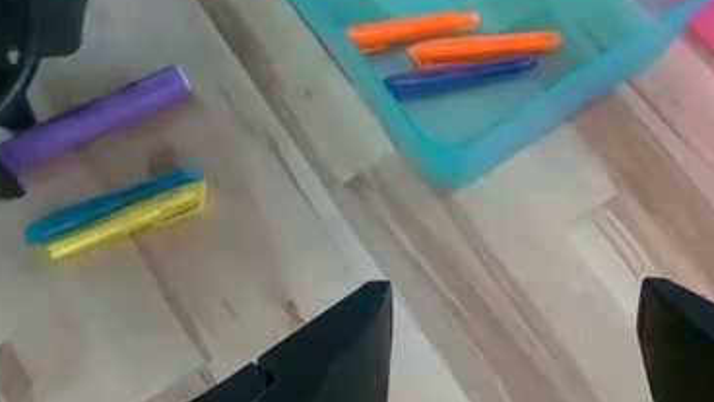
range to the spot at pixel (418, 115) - 34.7 centimetres
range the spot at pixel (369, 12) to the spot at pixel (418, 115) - 7.6 centimetres
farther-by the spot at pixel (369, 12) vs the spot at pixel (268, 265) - 5.0 centimetres
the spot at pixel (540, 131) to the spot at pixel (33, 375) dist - 27.1 centimetres
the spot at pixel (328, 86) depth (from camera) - 36.1 centimetres
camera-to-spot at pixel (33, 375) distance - 32.0 centimetres
